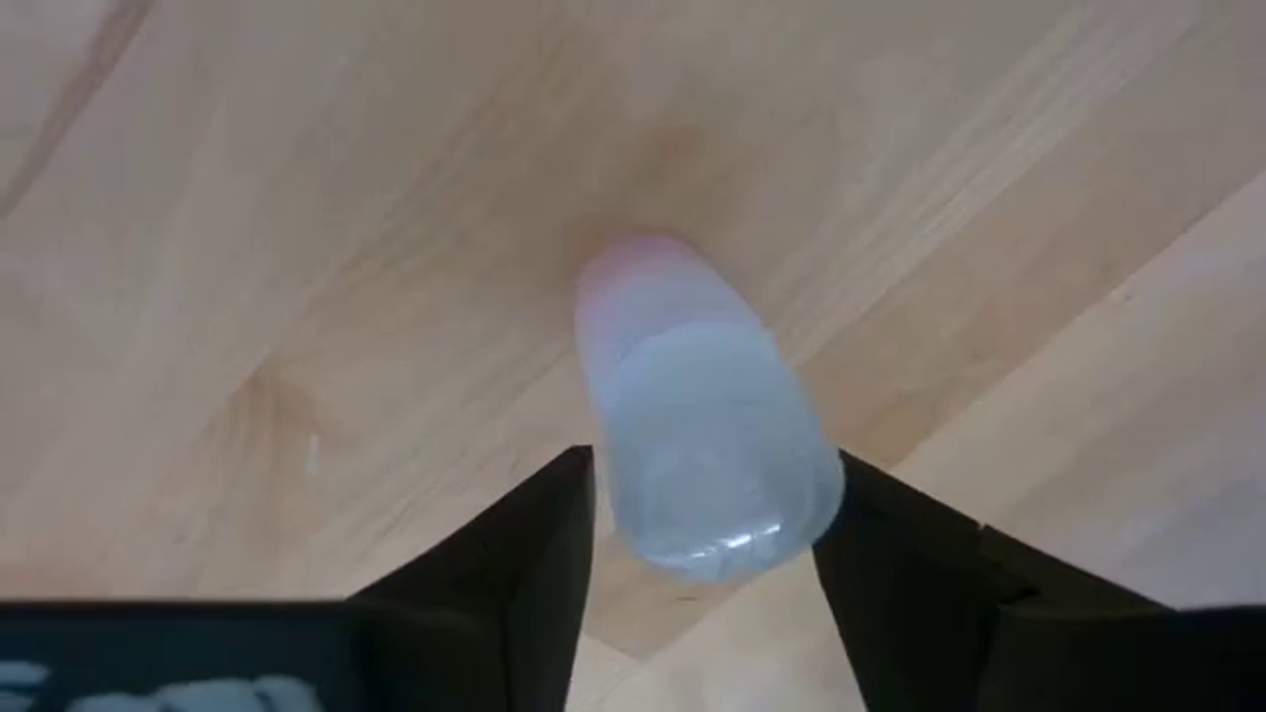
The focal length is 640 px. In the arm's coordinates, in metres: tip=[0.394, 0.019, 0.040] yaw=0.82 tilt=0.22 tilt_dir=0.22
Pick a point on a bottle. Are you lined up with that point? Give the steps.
Bottle: at (726, 467)
Going straight down, the gripper lands at: (643, 347)
Offset right in the picture ≈ -0.004 m
Offset up in the picture ≈ 0.020 m (measured in the arm's xy plane; from this camera angle, the point appears below the landing spot)
Picture right, in the arm's axes = (cos(yaw), sin(yaw)) = (cos(0.82), sin(0.82)) = (0.682, 0.731)
Picture up, in the arm's axes = (-sin(yaw), cos(yaw)) = (-0.731, 0.682)
Move = offset right × picture right + offset up × picture up = -0.004 × (0.682, 0.731) + 0.020 × (-0.731, 0.682) = (-0.017, 0.011) m
Target = tip + move = (0.394, 0.019) + (-0.017, 0.011) = (0.377, 0.030) m
Distance to move = √((-0.017)² + 0.011²) = 0.02025 m
Lined up (within 0.02 m)? 0.02025 ≥ 0.02, so no
